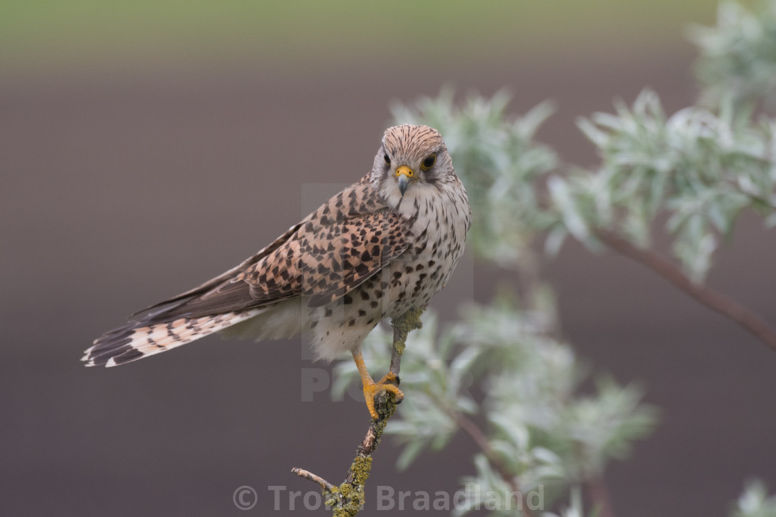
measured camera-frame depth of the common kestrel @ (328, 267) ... 870 millimeters
